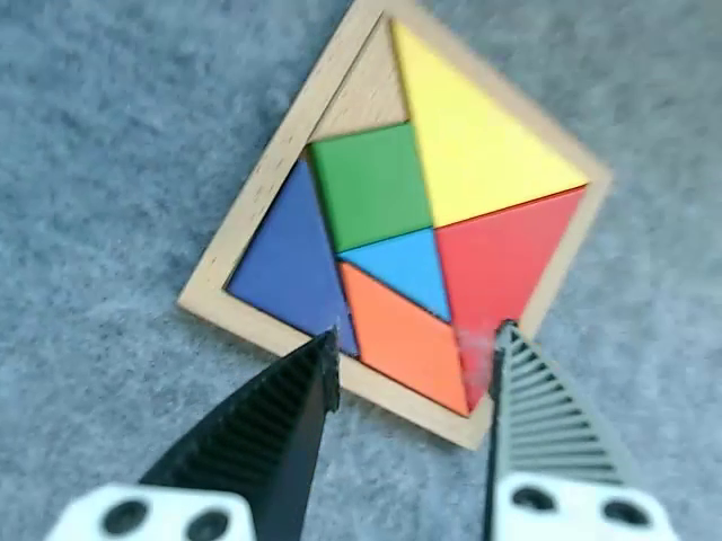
Input: Reading the picture downward from its upper edge, which comes last, the dark blue triangle seen at (287,276) or the green square?
Output: the dark blue triangle
Input: In the camera image, which one lacks the other on its right side: the dark blue triangle seen at (287,276) or the large yellow triangle seen at (485,162)?
Output: the large yellow triangle
Input: Looking from the camera, on which side of the large red triangle seen at (494,254) would you find the green square, right or left?
Output: left
